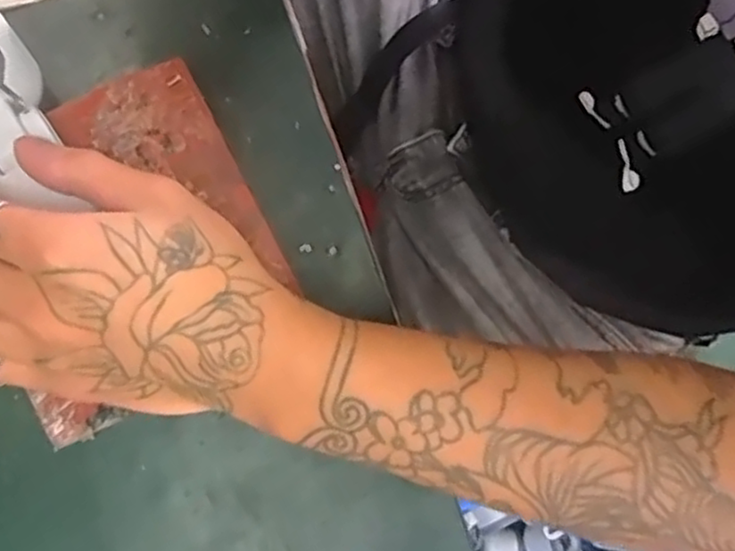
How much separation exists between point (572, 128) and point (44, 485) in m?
0.34

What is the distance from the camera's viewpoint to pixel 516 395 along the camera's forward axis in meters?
0.28

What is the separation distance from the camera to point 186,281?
0.838ft

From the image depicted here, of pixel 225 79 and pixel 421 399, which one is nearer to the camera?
pixel 421 399

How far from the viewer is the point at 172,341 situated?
25.6 cm

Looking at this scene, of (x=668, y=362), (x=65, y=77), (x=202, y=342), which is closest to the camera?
(x=202, y=342)

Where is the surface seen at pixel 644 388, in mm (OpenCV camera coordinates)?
(106, 43, 296)

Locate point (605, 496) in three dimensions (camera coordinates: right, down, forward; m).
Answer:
(0.088, 0.083, 0.286)

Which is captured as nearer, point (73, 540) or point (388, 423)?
point (388, 423)

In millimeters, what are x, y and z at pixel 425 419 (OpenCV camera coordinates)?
(21, 54, 276)

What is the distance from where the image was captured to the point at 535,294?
0.51 m

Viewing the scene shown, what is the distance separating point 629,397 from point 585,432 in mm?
24

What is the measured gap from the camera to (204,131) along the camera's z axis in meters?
0.33

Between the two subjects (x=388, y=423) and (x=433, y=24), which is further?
(x=433, y=24)

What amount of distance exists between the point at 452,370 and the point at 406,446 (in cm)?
3.4

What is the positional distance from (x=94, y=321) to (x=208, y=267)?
0.05 metres

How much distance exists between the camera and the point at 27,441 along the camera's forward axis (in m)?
0.33

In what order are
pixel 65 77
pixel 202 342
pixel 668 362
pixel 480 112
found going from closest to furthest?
pixel 202 342 → pixel 668 362 → pixel 65 77 → pixel 480 112

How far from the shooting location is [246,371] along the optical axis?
10.49 inches

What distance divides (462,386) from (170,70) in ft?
0.65

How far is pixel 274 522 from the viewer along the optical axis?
0.34m

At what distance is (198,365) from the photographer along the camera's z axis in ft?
0.86

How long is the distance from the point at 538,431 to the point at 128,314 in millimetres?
160
